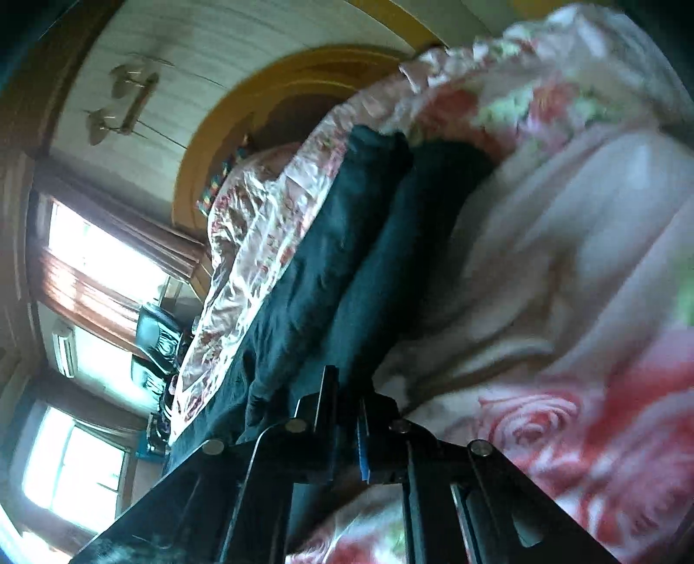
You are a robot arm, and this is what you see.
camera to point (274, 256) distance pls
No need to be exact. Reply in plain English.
54 cm.
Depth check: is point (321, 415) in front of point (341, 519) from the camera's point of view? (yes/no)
yes
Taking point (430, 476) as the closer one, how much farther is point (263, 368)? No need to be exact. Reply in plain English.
19 cm.
